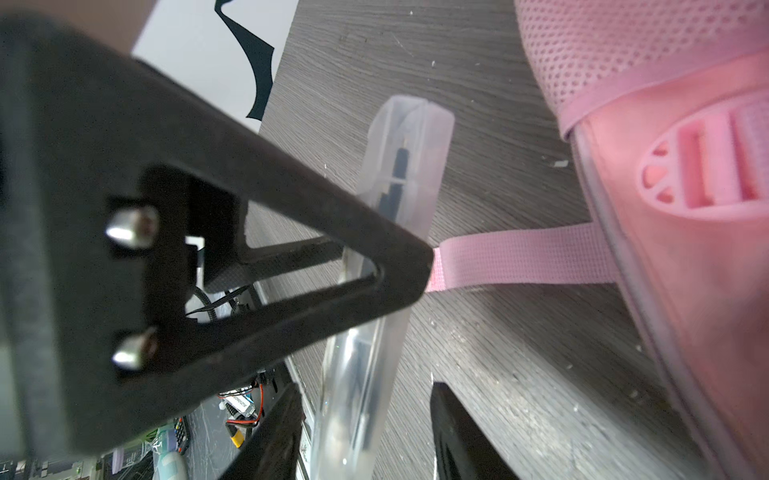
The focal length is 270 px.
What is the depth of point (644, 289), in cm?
8.7
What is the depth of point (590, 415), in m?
0.115
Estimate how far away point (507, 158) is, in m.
0.150
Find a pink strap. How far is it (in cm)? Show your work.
Location: (564, 254)
Edges: (519, 230), (521, 282)
Span in pixels = √((521 − 519)² + (282 − 230)²) = 52 px
Real span ≈ 2.6 cm
Depth = focal length × real span / span in pixels = 270 × 2.6 / 52 = 13.5 cm
